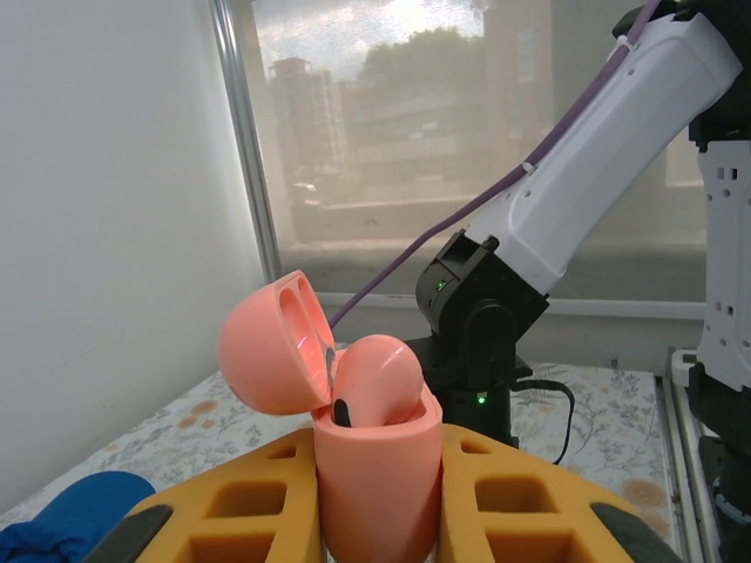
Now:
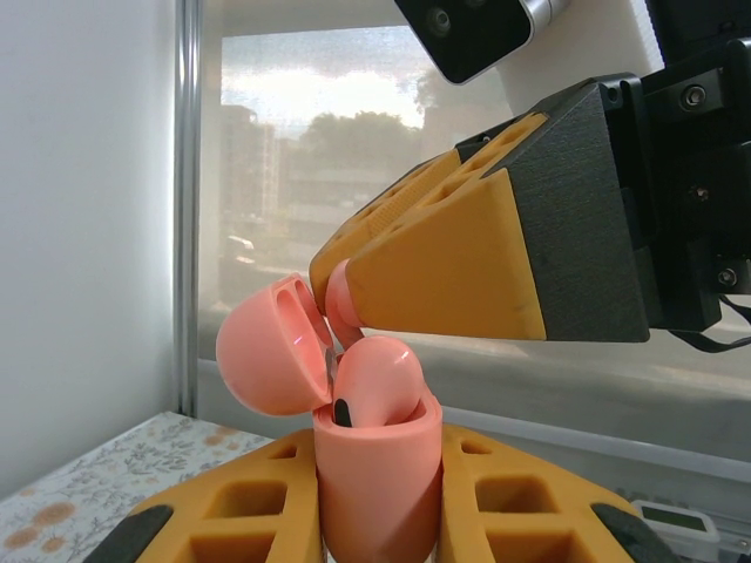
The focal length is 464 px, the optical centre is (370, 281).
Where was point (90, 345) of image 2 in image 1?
[202, 288]
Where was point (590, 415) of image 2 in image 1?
[637, 285]
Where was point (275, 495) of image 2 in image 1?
on the gripper
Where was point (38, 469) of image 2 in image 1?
[186, 383]
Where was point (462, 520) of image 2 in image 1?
on the gripper
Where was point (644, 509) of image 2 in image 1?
[684, 356]
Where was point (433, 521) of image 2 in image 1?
on the gripper
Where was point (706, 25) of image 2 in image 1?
out of view
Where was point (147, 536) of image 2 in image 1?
on the gripper
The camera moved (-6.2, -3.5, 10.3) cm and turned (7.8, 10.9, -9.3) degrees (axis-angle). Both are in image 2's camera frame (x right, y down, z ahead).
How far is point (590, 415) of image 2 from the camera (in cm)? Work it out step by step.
Match in image 1: (637, 285)
Lens distortion: small
Corrected for the turn = (637, 285) rotated by (-7.8, -10.9, 9.3) degrees = (525, 379)
Disparity in x = 525 − 590 = -65 px
Pixels from centre = 525 − 370 = 155 px
Depth = (focal length × move right − pixels from centre × move ahead) ÷ disparity = (464 × (-6.2) − 155 × 10.3) ÷ (-65) = (-2876.8 − 1596.5) ÷ (-65) = -4473.3 ÷ (-65) = 68.8 cm
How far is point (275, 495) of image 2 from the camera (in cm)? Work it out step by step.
Match in image 1: it moves with the camera, so can't triangulate
Depth by eye ≈ 7.1 cm
